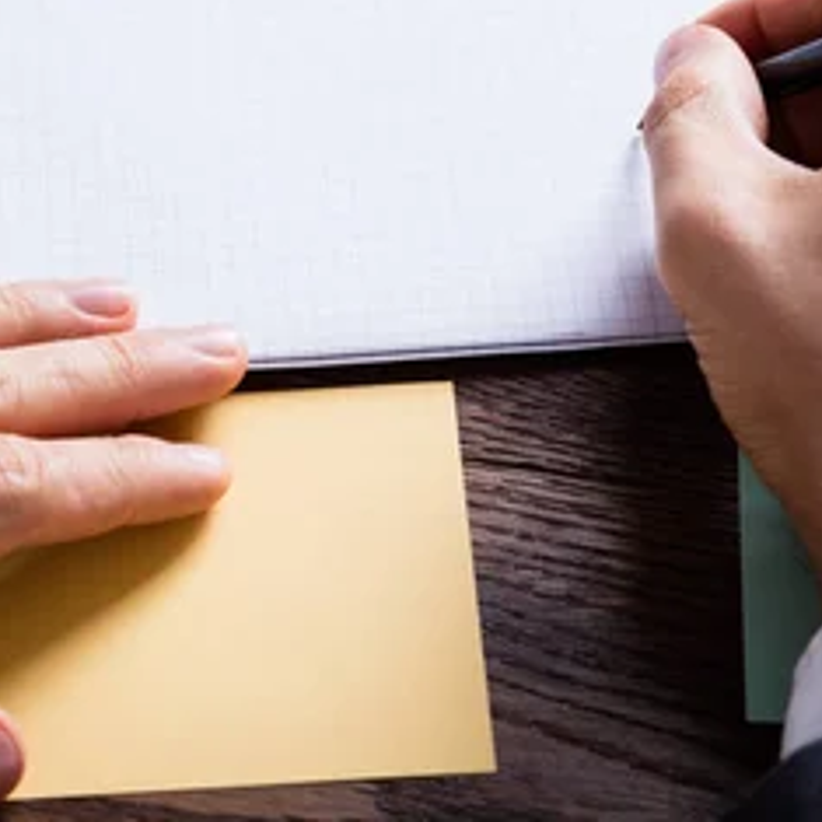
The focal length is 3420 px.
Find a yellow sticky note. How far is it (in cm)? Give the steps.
Location: (260, 613)
Edges: (19, 722), (466, 522)
Size in pixels = √((466 - 19)² + (722 - 522)²) = 490 px
Actual size ≈ 9.4 cm
Depth = focal length · actual size / size in pixels = 3420 · 9.4 / 490 = 65.6 cm
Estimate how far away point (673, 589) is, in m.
0.669
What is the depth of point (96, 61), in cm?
72.8
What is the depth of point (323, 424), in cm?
68.4
